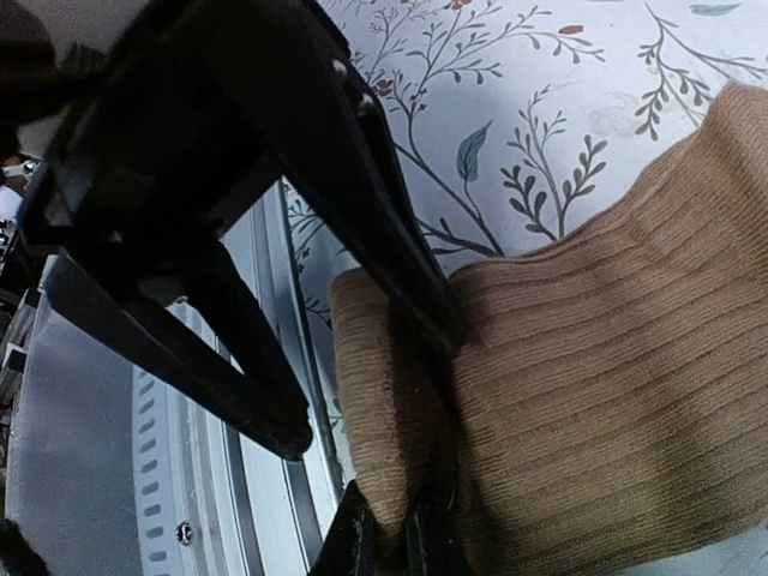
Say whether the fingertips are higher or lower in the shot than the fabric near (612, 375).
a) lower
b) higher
a
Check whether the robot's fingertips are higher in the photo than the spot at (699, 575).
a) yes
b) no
a
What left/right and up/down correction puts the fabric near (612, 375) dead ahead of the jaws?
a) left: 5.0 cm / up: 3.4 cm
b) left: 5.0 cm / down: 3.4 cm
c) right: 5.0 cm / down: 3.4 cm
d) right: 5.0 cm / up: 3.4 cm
d
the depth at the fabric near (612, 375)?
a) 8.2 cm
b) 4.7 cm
a
